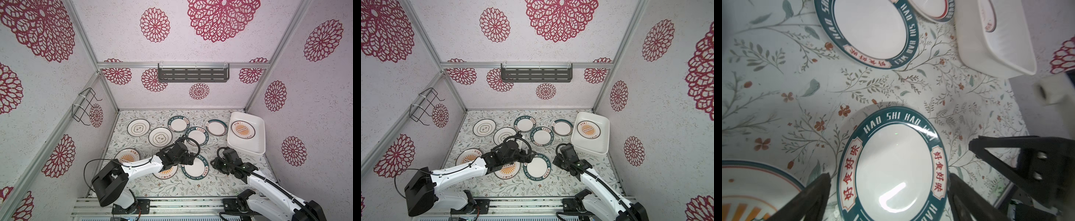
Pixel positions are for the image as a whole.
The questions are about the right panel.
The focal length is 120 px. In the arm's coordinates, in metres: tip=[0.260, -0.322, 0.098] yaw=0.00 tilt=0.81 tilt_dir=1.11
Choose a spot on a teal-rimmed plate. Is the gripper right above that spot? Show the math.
Teal-rimmed plate: pixel (894, 159)
Where the gripper would land: (863, 161)
Offset right in the image ≈ 0.049 m
Offset up in the image ≈ 0.001 m
Image right, in the arm's axes = (cos(yaw), sin(yaw)) = (cos(0.00), sin(0.00)) = (1.000, 0.000)
Image up, in the arm's axes = (-sin(yaw), cos(yaw)) = (0.000, 1.000)
Move = offset right × image right + offset up × image up = 0.049 × (1.000, 0.000) + 0.001 × (0.000, 1.000) = (0.049, 0.001) m
New position = tip + move = (0.260, -0.322) + (0.049, 0.001) = (0.309, -0.321) m
Length of the move = √(0.049² + 0.001²) = 0.049 m
Lined up (within 0.02 m)? 0.049 ≥ 0.02, so no
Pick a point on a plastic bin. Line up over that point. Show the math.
Plastic bin: pixel (989, 47)
Where the gripper would land: (863, 161)
Offset right in the image ≈ 0.231 m
Offset up in the image ≈ 0.199 m
Image right, in the arm's axes = (cos(yaw), sin(yaw)) = (cos(0.00), sin(0.00)) = (1.000, 0.000)
Image up, in the arm's axes = (-sin(yaw), cos(yaw)) = (0.000, 1.000)
Move = offset right × image right + offset up × image up = 0.231 × (1.000, 0.000) + 0.199 × (0.000, 1.000) = (0.231, 0.199) m
New position = tip + move = (0.260, -0.322) + (0.231, 0.199) = (0.491, -0.123) m
Length of the move = √(0.231² + 0.199²) = 0.305 m
Lined up to begin with (within 0.02 m)? 0.305 ≥ 0.02, so no
